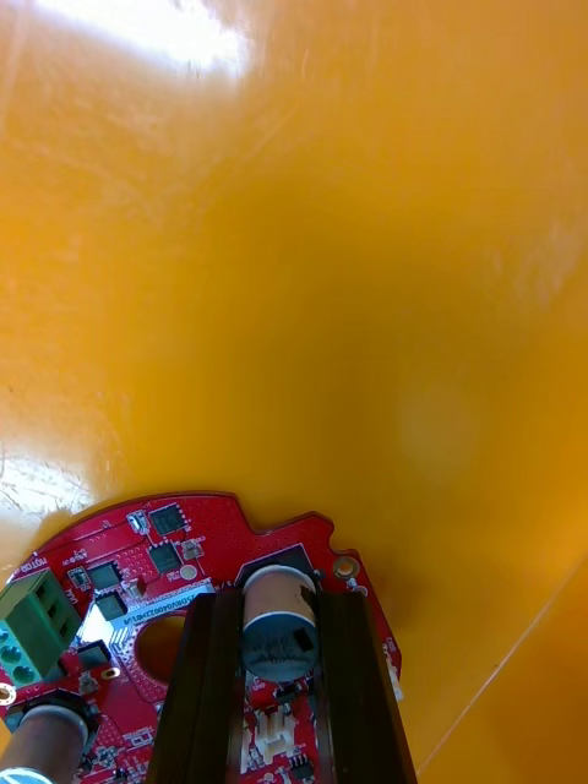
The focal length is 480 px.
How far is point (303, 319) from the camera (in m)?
0.091
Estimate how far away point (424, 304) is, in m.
0.092
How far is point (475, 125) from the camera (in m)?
0.081
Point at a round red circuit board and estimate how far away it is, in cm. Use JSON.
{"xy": [184, 550], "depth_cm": 10.2}
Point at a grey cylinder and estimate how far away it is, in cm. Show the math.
Position in the image: (276, 613)
Endpoints: (243, 624), (315, 624)
Size in the image = 315 - 243 = 72 px
Real size ≈ 1.4 cm
Depth = focal length * real size / size in the image = 480 * 1.4 / 72 = 9.3 cm
